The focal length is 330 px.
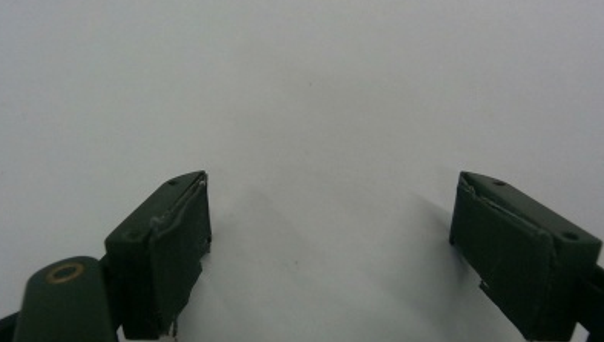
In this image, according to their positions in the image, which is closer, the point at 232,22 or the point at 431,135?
the point at 431,135

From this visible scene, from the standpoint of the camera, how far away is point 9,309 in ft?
0.316

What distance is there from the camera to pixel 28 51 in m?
0.146

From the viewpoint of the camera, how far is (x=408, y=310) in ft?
0.314

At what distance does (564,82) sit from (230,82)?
0.141m

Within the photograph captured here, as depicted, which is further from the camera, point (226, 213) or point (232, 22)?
point (232, 22)

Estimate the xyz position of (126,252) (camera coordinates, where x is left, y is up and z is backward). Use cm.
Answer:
(3.2, -1.5, -6.0)

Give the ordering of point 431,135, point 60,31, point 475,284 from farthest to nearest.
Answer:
1. point 60,31
2. point 431,135
3. point 475,284

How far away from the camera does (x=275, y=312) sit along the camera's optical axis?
0.095 metres

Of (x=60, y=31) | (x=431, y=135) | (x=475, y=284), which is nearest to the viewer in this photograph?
(x=475, y=284)

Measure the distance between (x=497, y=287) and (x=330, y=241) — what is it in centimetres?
4.7

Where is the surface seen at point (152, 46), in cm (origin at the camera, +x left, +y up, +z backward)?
(6.6, 5.5, -14.7)

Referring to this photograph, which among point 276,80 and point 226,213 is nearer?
point 226,213

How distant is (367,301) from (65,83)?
5.68 inches

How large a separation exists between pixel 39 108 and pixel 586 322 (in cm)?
18.0

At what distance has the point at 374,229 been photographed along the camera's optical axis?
107mm

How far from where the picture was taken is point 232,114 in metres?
0.128

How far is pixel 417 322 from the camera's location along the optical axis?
9.4cm

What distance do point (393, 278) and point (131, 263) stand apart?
0.239 ft

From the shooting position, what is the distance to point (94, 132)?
12.4cm

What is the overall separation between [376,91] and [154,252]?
0.104m

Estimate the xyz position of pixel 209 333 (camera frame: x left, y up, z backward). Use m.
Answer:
(0.026, -0.045, -0.092)

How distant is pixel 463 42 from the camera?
0.150m
